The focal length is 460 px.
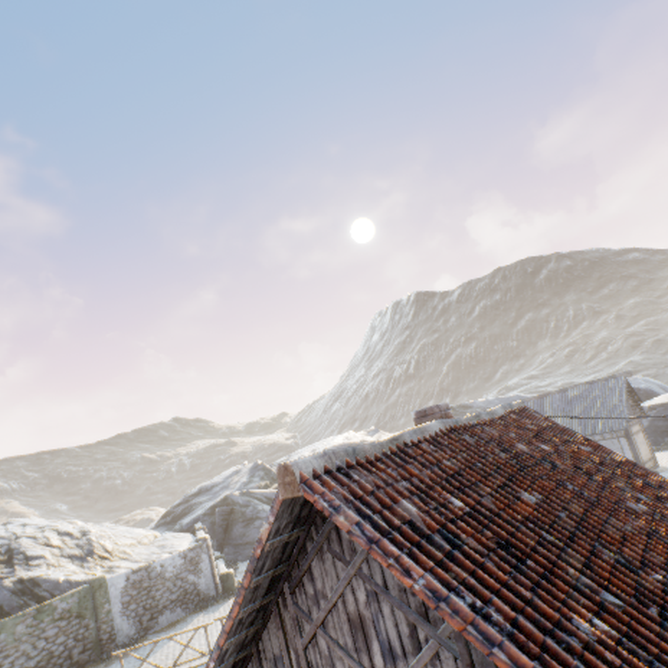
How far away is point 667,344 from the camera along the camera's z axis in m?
78.8

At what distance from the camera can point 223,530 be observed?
3276 centimetres

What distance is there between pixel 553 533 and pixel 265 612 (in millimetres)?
3354

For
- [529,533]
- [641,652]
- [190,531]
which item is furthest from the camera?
[190,531]

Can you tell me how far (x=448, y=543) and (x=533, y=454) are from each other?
13.0ft

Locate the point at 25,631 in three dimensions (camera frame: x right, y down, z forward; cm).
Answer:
(-1193, 1155, 1593)

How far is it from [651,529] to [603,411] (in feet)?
87.0

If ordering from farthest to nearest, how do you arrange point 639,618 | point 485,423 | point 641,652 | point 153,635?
point 153,635 > point 485,423 > point 639,618 > point 641,652

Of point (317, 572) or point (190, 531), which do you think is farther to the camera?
point (190, 531)

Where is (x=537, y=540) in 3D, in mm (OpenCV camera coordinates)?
(2056, 2141, 4722)

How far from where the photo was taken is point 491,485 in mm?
5575

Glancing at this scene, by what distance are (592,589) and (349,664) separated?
2.46m

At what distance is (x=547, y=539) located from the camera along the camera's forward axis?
4.84m

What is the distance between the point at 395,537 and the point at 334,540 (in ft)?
3.65

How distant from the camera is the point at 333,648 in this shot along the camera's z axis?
15.0ft

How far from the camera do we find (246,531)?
31917mm

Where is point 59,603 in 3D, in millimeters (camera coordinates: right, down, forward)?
(-11264, 11151, 17140)

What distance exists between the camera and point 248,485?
38.7 metres

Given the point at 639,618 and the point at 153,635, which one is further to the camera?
the point at 153,635

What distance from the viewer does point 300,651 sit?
4.82m

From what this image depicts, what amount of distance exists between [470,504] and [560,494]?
1951 mm

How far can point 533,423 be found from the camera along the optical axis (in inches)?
363
